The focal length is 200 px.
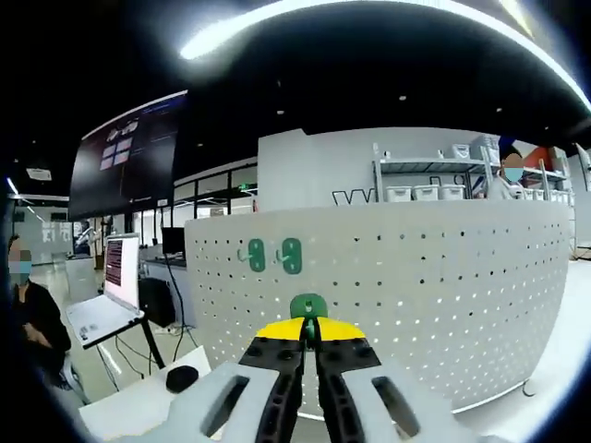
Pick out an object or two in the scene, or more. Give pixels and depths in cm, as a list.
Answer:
- green hook (308,306): 12.3 cm
- white pegboard (416,295): 18.9 cm

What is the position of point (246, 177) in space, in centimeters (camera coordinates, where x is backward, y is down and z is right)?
(-379.9, -101.0, -124.3)

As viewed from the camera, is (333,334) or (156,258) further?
(156,258)

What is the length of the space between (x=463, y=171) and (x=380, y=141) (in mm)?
1303

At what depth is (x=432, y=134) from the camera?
226.5cm

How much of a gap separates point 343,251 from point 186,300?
2245 millimetres

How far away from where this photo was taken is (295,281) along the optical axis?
9.27 inches

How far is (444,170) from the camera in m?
2.078

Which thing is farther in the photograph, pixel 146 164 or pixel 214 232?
pixel 146 164

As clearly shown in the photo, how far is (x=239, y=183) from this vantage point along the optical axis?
3.850 meters

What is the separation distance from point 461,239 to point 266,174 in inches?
118.48

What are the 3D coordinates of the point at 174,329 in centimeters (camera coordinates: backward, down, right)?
(-159.5, 114.5, -147.2)

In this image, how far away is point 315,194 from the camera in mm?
2787

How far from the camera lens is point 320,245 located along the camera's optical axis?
0.225m

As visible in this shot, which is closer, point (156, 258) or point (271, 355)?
point (271, 355)

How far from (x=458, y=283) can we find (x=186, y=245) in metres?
0.421

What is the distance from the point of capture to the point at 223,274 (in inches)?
10.80

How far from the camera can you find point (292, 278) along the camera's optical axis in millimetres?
237
